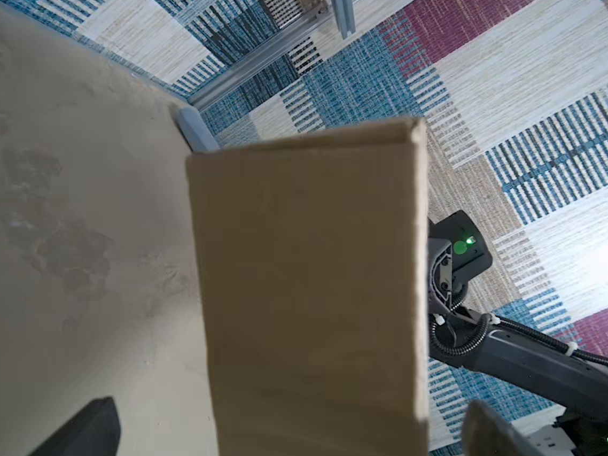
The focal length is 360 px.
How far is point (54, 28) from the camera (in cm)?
50.5
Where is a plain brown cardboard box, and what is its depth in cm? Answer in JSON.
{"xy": [310, 209], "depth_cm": 7.3}
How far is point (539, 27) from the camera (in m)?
0.702
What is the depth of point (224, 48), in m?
0.760
